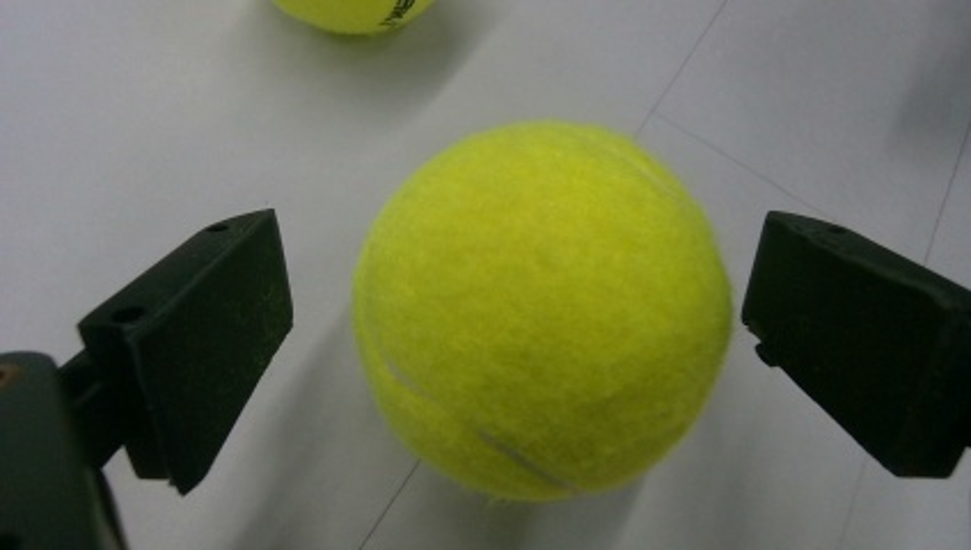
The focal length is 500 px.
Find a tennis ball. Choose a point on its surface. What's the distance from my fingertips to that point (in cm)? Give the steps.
Where the fingertips would meet: at (507, 253), depth ≈ 10.8 cm
Tennis ball: at (543, 301), depth ≈ 6.2 cm
Ahead = object depth − fingertip depth = 6.2 − 10.8 = -4.6 cm
Right of the fingertips ≈ 0.3 cm
Down from the fingertips ≈ 0.8 cm
Straight-line distance = √(ahead² + right² + down²) = √((-4.6)² + 0.3² + 0.8²) = 4.7 cm
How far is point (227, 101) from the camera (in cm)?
14.2
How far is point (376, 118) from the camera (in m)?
0.146
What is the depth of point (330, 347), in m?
0.119
